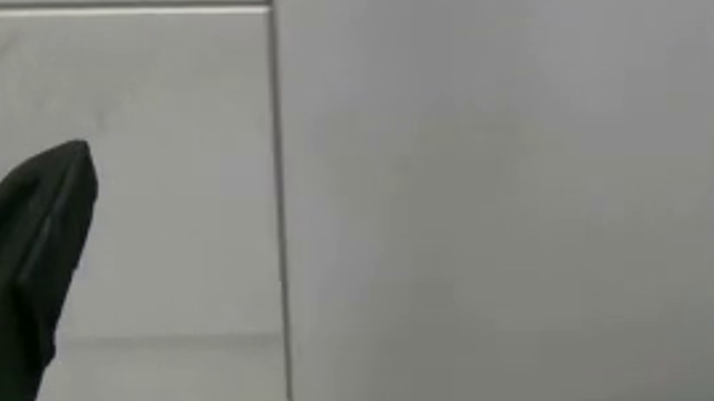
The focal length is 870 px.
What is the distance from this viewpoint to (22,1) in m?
0.379

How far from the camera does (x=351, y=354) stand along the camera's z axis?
1.780 ft

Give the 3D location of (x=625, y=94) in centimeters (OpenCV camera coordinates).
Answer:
(13.2, -5.2, 42.8)

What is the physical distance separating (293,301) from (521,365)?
16.0 cm

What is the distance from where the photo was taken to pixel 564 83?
42.2 centimetres

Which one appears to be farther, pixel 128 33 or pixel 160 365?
pixel 160 365

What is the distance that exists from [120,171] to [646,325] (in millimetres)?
332

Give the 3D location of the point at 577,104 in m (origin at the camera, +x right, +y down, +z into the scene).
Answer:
(0.109, -0.047, 0.431)

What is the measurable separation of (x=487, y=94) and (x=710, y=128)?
4.78 inches

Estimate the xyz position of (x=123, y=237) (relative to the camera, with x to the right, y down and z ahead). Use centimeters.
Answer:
(-12.5, 2.0, 46.8)

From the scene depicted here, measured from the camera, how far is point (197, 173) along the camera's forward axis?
443mm

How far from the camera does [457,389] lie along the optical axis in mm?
572

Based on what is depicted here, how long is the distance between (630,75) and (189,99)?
21.2cm

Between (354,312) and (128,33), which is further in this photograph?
(354,312)

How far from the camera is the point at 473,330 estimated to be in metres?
0.535

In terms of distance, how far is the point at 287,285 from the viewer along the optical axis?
49.9 cm

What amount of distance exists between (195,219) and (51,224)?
35.1 cm

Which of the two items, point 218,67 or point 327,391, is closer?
point 218,67

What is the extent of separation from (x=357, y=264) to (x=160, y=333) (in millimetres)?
128

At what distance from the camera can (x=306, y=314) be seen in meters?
0.516

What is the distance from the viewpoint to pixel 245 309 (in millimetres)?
509
